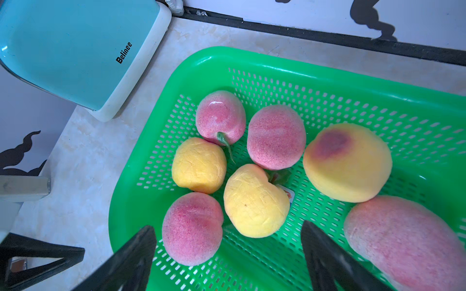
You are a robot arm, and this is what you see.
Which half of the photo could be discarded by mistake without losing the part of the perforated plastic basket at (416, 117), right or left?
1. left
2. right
1
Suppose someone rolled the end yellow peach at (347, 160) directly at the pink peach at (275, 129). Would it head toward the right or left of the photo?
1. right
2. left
2
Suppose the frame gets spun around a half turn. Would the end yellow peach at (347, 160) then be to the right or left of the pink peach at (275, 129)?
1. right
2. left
2
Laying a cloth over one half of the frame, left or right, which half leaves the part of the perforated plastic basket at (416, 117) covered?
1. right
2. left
1
